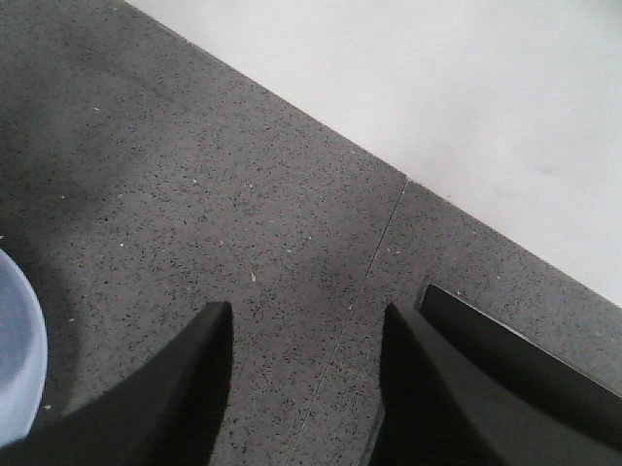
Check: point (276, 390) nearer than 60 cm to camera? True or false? true
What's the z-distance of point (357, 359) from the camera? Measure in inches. Approximately 16.5 in.
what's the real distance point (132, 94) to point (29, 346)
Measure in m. Around 0.249 m.
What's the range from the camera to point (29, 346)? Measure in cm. Somewhere near 32.4 cm.
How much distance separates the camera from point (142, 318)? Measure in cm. I'd estimate 37.6 cm.
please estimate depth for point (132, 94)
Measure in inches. That's 18.4 in.
